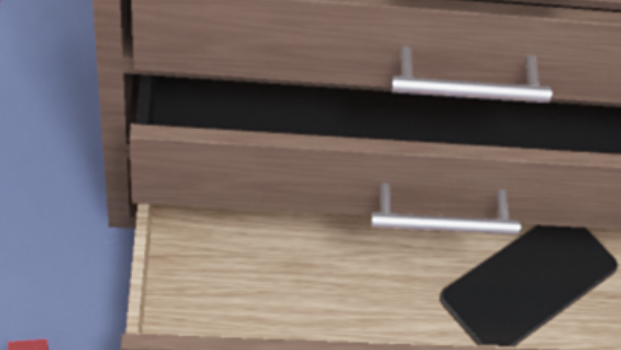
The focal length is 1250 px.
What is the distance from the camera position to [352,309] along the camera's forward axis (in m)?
1.03

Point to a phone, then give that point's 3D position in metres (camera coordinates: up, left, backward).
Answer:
(527, 284), at (-0.093, -0.184, -1.049)

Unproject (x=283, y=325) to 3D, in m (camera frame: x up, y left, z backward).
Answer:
(-0.122, 0.022, -1.016)

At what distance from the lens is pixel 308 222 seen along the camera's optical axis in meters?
1.07

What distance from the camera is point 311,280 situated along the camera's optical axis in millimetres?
1041

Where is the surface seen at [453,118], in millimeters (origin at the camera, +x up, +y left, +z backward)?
(46, -117, -1014)

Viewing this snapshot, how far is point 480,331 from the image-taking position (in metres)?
1.02

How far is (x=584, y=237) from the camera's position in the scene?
1.08m

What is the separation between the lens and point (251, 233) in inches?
41.77

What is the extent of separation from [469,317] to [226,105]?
26.4cm

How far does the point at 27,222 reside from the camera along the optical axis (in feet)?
3.51

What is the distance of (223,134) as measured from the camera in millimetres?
881
